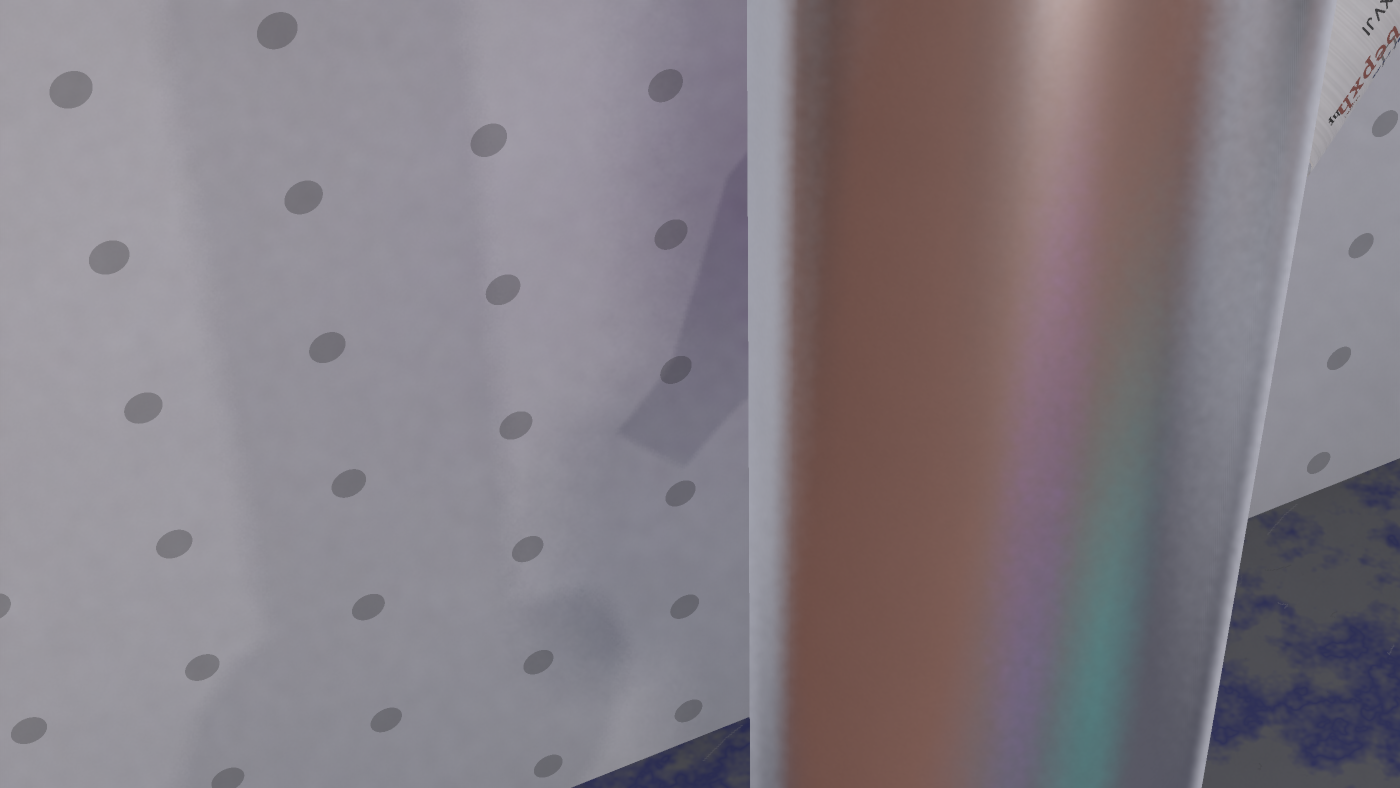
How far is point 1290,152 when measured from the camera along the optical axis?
0.298 m

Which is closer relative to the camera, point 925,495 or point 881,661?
point 925,495

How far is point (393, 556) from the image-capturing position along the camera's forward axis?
766 millimetres

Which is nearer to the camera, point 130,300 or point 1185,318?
point 1185,318

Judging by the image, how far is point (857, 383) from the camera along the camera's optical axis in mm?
310

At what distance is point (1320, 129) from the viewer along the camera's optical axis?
0.648 metres

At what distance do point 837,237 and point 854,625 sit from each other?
6.1 centimetres

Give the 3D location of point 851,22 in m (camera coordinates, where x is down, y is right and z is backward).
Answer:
(-0.040, 0.016, -0.278)

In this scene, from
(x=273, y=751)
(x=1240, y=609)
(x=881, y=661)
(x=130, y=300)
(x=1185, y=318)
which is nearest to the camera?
(x=1185, y=318)

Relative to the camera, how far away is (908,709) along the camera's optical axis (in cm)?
34.1

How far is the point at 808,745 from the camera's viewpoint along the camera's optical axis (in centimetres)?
36.0

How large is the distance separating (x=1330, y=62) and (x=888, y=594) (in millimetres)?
352

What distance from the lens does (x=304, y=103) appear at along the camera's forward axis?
0.651 meters

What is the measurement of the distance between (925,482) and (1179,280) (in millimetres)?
41

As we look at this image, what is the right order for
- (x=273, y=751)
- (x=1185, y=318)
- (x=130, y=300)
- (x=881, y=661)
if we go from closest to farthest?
(x=1185, y=318) < (x=881, y=661) < (x=130, y=300) < (x=273, y=751)

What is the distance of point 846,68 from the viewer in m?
0.283

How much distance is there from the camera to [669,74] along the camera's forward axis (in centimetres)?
69.9

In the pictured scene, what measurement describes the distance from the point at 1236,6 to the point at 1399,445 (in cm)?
73.5

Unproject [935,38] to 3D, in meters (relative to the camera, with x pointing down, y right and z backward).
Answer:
(-0.037, 0.025, -0.272)

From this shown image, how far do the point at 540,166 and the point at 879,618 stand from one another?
383 millimetres

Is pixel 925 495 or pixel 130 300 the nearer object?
pixel 925 495

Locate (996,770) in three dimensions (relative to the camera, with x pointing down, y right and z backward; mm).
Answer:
(50, 39, -344)
